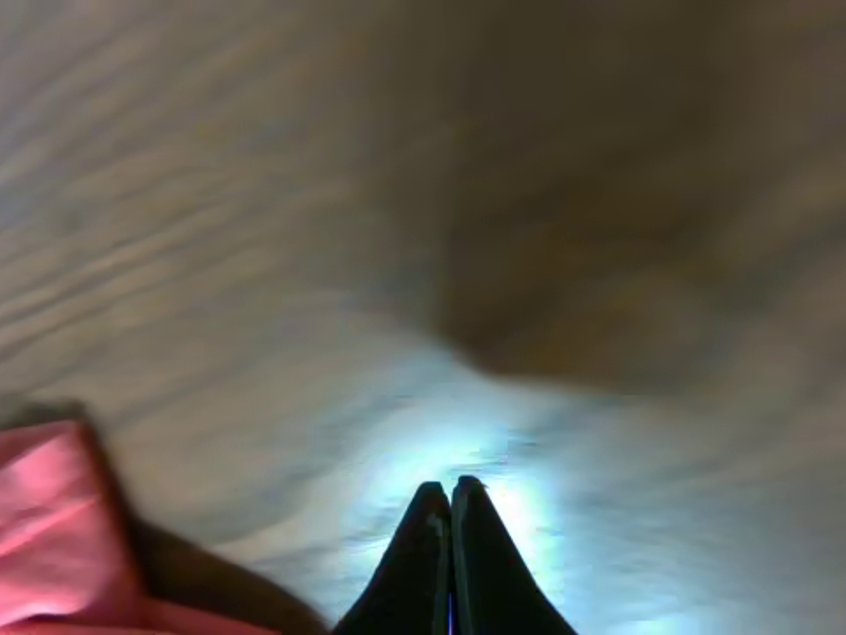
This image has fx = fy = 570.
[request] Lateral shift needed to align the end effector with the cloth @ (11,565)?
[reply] 10.7 cm left
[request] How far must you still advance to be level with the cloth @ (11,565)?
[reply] around 2.9 cm
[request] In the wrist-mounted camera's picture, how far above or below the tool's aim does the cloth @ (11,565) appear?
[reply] 4.3 cm down
